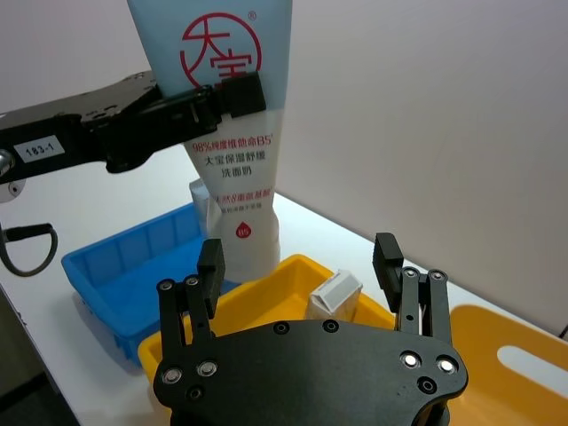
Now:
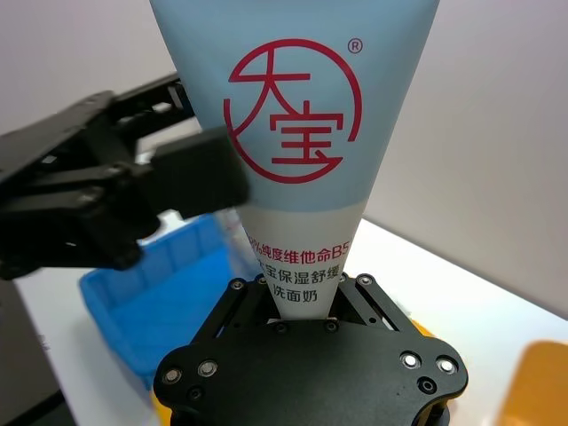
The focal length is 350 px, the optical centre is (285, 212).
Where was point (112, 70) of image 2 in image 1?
[92, 68]
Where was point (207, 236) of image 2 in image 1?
[183, 226]
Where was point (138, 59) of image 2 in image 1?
[119, 60]
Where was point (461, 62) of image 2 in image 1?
[410, 83]
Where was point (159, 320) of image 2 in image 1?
[137, 300]
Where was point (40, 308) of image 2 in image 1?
[16, 288]
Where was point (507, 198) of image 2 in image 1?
[445, 198]
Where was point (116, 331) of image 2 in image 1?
[102, 302]
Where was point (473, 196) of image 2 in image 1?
[419, 197]
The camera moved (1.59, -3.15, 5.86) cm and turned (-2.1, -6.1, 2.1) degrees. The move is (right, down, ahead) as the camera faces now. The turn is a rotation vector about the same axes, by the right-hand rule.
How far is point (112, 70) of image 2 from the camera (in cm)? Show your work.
Match in image 1: (92, 68)
Lens distortion: small
Without the rotation = (92, 68) rotated by (2.1, 6.1, -2.1) degrees = (131, 67)
Parallax in x = 131 − 112 = 19 px
Pixels from centre = 131 − 285 = -154 px
Depth = (focal length × move right − pixels from centre × move ahead) ÷ parallax = (350 × 1.59 − (-154) × 5.86) ÷ 19 = (556.5 − (-902.44)) ÷ 19 = 1458.94 ÷ 19 = 76.8 cm
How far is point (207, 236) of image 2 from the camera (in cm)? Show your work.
Match in image 1: (183, 226)
Lens distortion: small
Without the rotation = (183, 226) rotated by (2.1, 6.1, -2.1) degrees = (223, 216)
Parallax in y = 216 − 236 = -20 px
Pixels from centre = 216 − 212 = 4 px
Depth = (focal length × move down − pixels from centre × move ahead) ÷ parallax = (350 × (-3.15) − 4 × 5.86) ÷ (-20) = (-1102.5 − 23.44) ÷ (-20) = -1125.94 ÷ (-20) = 56.3 cm
